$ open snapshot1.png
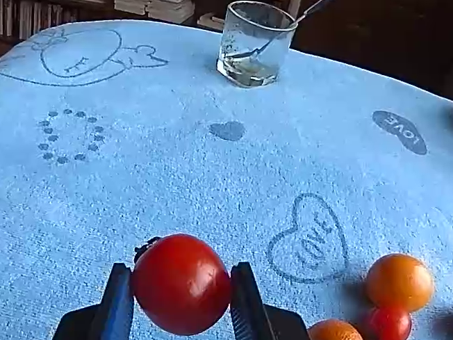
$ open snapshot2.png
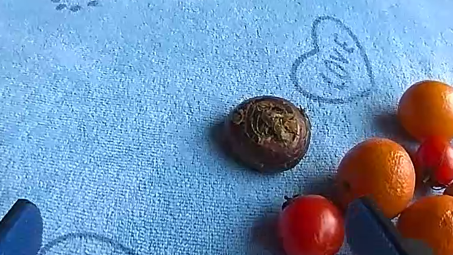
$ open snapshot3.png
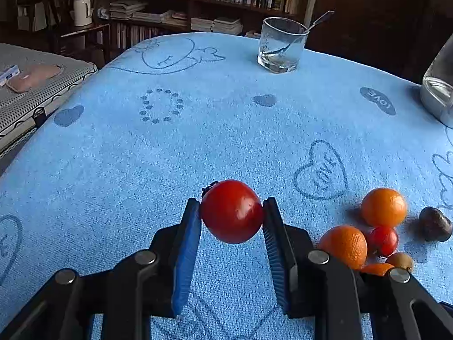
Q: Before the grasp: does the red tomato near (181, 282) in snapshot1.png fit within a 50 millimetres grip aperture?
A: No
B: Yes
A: B
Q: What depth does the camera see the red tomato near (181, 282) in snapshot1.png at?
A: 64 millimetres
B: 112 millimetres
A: B
